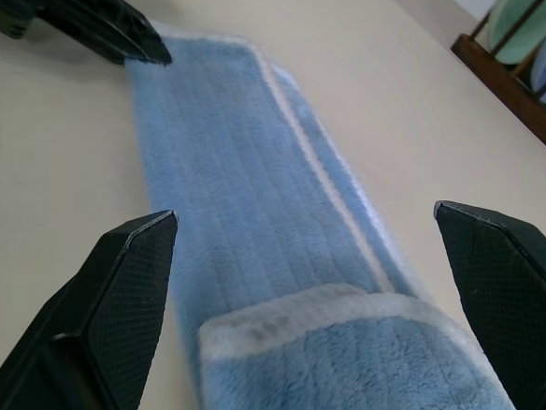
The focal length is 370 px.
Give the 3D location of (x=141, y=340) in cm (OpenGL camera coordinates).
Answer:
(-2.7, -2.8, -7.6)

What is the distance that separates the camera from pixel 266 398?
0.127 meters

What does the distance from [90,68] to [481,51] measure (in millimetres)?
415

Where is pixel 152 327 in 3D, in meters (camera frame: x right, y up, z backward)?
(-0.027, -0.027, -0.083)

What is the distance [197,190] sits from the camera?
18.5 cm

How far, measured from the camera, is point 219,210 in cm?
18.2

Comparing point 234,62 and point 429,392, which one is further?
point 234,62

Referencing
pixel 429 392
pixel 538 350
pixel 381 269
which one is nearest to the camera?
pixel 538 350

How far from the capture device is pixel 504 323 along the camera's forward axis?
74 mm

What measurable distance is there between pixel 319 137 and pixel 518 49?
0.296 meters

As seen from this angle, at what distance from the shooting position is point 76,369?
0.190 feet

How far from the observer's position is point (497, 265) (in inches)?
3.00

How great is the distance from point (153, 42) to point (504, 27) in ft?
1.286

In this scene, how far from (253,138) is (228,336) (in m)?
0.121

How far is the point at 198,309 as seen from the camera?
14.6 cm

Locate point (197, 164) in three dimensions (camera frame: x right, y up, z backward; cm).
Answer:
(-4.0, 2.2, -19.5)

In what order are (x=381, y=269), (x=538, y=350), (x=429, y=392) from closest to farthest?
1. (x=538, y=350)
2. (x=429, y=392)
3. (x=381, y=269)

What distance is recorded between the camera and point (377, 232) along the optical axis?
0.686ft

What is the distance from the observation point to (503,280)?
0.243 ft

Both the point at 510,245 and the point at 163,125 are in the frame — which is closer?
the point at 510,245

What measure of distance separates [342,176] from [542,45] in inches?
12.14

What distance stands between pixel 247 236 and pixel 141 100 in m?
0.103

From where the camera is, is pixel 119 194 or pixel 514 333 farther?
pixel 119 194
